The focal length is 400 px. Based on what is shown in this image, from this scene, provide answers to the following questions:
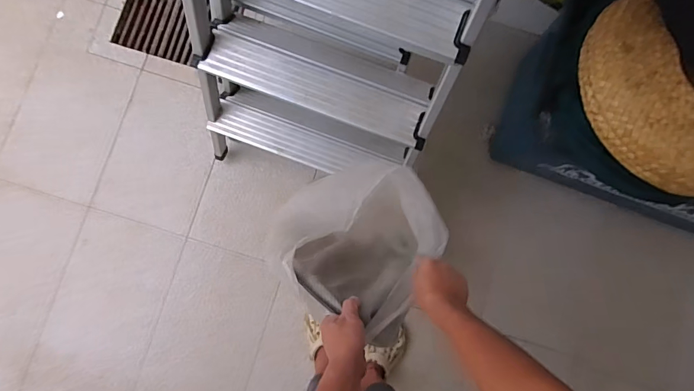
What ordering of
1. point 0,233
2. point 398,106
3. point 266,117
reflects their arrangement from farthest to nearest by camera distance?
1. point 0,233
2. point 266,117
3. point 398,106

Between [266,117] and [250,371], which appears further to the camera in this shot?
[250,371]

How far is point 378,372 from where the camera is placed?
3.519ft

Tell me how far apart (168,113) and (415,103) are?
79.6 cm

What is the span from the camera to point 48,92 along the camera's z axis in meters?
1.175

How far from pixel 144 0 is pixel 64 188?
61.6cm

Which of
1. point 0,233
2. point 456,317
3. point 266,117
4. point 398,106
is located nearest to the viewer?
point 456,317

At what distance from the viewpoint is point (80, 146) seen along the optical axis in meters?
1.169

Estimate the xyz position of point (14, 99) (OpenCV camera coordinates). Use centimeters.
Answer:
(-96.2, -27.8, 115.7)

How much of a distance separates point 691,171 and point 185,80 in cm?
122.8

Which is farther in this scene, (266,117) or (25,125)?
(25,125)

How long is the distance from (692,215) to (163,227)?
1430 mm

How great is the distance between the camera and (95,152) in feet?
3.859

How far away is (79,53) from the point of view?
119.6cm

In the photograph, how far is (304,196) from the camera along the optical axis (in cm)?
70.4

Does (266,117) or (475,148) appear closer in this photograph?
(266,117)

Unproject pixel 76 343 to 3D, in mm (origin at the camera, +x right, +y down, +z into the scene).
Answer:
(-755, 412, 1117)

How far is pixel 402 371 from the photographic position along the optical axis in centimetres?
112.4

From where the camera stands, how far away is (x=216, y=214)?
1163mm

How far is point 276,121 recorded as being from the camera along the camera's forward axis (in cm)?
97.0

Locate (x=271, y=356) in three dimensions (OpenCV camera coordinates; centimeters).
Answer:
(-21.4, 45.7, 113.4)

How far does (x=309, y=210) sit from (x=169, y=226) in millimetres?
653

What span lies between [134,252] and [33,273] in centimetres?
26.1
